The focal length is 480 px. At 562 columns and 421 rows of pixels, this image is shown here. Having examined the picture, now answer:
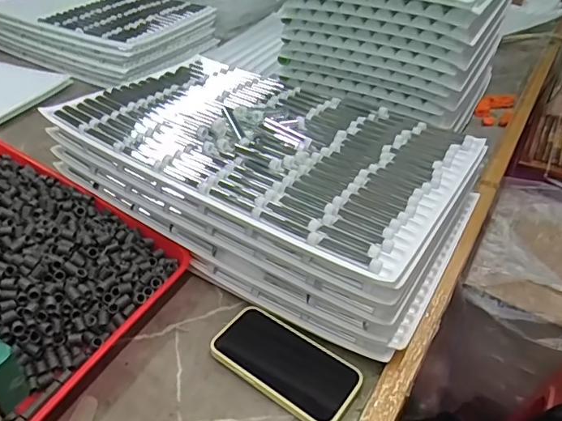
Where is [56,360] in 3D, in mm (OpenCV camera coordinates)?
(-228, 153, 477)

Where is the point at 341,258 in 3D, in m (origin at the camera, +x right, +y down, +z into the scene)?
(0.056, 0.045, 0.449)

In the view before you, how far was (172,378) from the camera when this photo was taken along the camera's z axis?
0.483 metres

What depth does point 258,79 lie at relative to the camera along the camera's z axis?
29.80 inches

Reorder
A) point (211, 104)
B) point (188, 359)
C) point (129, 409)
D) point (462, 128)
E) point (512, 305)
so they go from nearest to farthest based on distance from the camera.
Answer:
point (129, 409), point (188, 359), point (211, 104), point (512, 305), point (462, 128)

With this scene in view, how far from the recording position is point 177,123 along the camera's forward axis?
0.607m

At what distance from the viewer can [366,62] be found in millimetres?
781

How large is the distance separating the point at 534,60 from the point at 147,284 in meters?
1.188

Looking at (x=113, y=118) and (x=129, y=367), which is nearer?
(x=129, y=367)

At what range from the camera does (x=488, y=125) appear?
963mm

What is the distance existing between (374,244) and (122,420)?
29.1 cm

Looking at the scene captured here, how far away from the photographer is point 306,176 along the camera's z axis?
55.2cm

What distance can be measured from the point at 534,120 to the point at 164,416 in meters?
1.468

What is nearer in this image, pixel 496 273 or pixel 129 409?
pixel 129 409

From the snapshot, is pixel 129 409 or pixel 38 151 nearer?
pixel 129 409

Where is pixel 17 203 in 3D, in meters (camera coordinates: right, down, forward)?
(-0.317, -0.008, 0.564)

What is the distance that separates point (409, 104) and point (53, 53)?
801 mm

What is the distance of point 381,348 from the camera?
0.491m

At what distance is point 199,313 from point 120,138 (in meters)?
0.236

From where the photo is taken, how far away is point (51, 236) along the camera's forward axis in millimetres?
539

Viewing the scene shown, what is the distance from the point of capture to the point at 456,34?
689mm

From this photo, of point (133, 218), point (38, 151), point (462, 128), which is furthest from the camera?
point (462, 128)

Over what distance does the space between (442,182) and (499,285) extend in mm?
436
